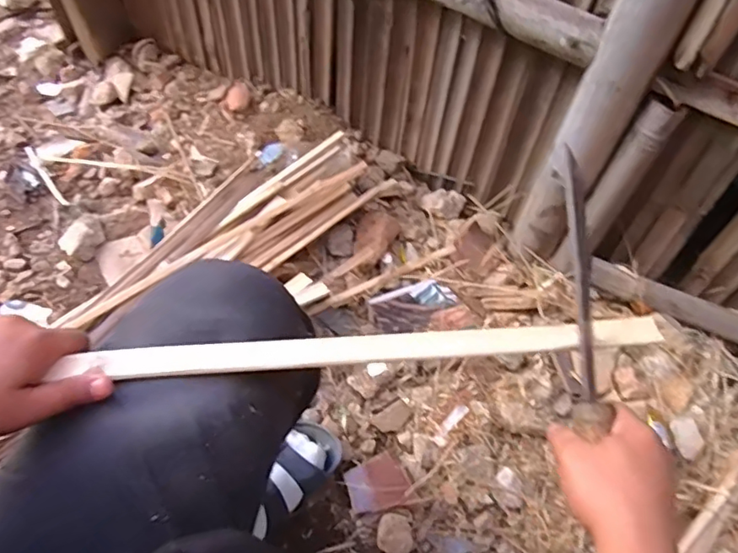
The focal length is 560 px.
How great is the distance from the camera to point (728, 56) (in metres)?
0.648

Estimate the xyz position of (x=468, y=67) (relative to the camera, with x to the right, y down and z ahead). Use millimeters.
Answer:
(150, -314, 841)

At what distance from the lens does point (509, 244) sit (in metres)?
0.968

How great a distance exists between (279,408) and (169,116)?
0.763 metres

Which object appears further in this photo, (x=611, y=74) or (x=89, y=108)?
(x=89, y=108)

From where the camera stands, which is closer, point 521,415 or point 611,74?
point 611,74

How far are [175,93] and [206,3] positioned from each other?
0.176 metres

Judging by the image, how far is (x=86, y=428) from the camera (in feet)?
1.372

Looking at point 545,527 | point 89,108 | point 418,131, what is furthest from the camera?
point 89,108

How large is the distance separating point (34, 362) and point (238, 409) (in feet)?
0.492

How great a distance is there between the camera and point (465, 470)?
778 mm

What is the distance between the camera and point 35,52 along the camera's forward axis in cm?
117.1

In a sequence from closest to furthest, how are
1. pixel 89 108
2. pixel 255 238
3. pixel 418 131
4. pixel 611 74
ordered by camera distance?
1. pixel 611 74
2. pixel 255 238
3. pixel 418 131
4. pixel 89 108

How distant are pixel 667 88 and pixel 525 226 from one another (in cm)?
29.5

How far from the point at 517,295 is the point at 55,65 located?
3.401ft

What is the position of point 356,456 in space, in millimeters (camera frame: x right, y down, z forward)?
(-18, 260, 809)

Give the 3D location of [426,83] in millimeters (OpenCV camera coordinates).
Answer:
(93, -311, 905)

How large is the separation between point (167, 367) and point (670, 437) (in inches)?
27.94

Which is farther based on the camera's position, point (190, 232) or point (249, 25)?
point (249, 25)

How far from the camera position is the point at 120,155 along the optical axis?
3.309 feet

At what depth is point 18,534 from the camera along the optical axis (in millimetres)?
400

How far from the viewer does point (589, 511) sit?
1.252 ft

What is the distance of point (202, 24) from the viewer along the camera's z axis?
3.482 feet
